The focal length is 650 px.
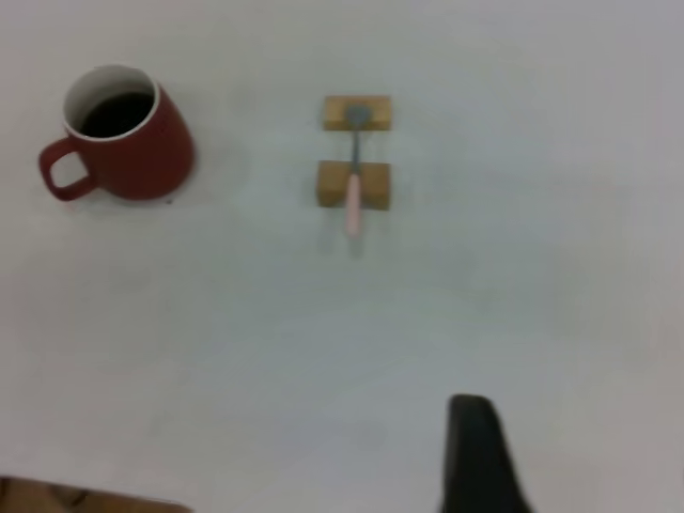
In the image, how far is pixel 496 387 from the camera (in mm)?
478

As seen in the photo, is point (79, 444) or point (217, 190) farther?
point (217, 190)

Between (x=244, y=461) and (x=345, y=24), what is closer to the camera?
(x=244, y=461)

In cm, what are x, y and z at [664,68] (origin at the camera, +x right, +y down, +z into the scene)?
(29.9, -17.6, 59.8)

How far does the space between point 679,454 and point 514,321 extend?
0.14 metres

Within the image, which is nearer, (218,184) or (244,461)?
(244,461)

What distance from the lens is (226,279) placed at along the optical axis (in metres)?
0.53

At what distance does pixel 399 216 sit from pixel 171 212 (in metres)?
0.19

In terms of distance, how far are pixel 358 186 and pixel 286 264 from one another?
0.09m

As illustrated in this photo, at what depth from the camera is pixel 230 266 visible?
531 mm

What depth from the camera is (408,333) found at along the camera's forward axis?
49.9cm

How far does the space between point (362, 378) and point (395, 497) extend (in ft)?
0.28

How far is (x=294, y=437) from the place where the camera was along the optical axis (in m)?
0.47

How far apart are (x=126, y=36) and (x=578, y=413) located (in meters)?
0.53

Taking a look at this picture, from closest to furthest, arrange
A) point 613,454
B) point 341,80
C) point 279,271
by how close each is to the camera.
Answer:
1. point 613,454
2. point 279,271
3. point 341,80

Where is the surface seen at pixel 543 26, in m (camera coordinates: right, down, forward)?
(0.198, -0.225, 0.627)

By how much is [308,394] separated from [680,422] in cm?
26.3

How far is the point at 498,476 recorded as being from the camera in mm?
94

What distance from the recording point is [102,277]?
0.53m

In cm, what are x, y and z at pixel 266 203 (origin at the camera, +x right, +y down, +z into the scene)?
(-5.9, -5.0, 55.4)

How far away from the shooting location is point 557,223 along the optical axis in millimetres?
533

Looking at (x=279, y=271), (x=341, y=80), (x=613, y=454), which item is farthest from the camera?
(x=341, y=80)

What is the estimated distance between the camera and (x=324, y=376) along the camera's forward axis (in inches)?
19.22
